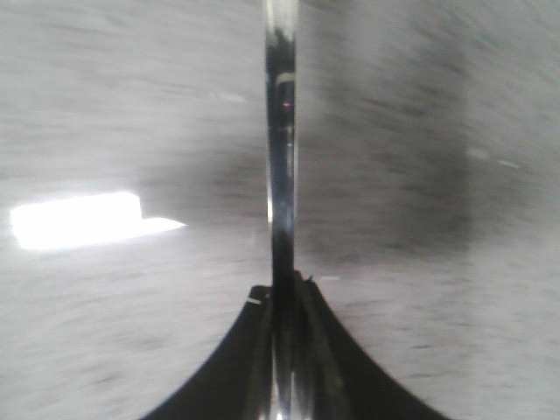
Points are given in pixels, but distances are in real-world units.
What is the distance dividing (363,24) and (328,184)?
54mm

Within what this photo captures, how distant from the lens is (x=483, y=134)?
153mm

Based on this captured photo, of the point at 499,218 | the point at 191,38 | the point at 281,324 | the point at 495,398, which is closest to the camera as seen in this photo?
the point at 281,324

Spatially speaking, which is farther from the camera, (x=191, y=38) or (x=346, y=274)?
(x=346, y=274)

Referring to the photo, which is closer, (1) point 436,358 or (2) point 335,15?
(2) point 335,15

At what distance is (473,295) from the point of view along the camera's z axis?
6.64 inches

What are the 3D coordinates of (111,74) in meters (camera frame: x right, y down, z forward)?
(-0.054, -0.041, 0.142)

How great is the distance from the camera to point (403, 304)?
0.169 metres

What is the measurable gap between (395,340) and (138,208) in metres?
0.112

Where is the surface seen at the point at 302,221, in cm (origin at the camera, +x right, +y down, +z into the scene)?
(0.9, 0.8, 15.8)

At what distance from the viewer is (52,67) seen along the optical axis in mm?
140

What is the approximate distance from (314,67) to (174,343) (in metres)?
0.115

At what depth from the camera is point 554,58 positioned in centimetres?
14.7

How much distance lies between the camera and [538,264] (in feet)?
0.546

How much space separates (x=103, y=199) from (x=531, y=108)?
0.153 m

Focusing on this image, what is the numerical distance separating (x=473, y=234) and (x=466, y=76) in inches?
2.27

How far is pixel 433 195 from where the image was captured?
0.157 metres

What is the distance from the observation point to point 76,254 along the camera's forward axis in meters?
0.157

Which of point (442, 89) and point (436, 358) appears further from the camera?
point (436, 358)

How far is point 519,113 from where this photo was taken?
5.95 inches

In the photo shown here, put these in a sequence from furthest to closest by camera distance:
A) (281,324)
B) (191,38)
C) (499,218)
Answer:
(499,218)
(191,38)
(281,324)

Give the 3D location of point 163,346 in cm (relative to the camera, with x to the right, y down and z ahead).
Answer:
(-4.4, 5.7, 16.9)
